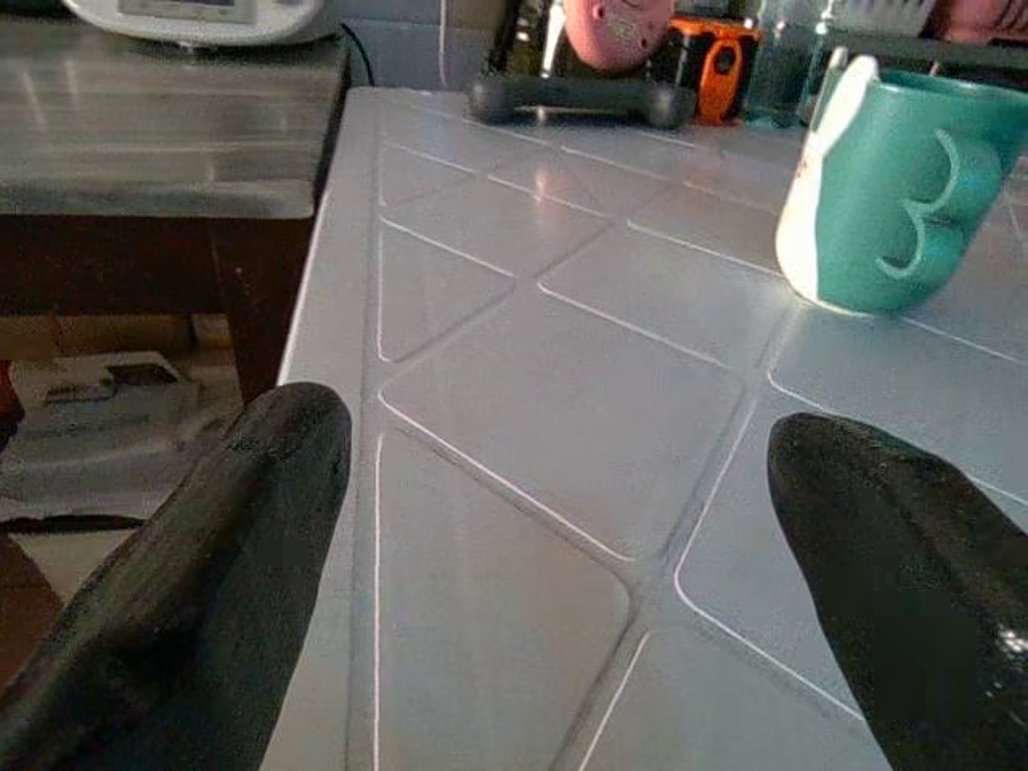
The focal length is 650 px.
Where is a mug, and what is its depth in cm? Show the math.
Pixel: (893, 185)
Opposite edges: (800, 159), (983, 218)
Apparent span = √((983 - 800)² + (218 - 159)²) = 192 px
True span ≈ 7.5 cm
Depth = focal length · true span / apparent span = 650 · 7.5 / 192 = 25.4 cm
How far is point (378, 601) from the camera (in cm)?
14.3
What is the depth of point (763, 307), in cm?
28.8
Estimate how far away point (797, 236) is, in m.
0.286
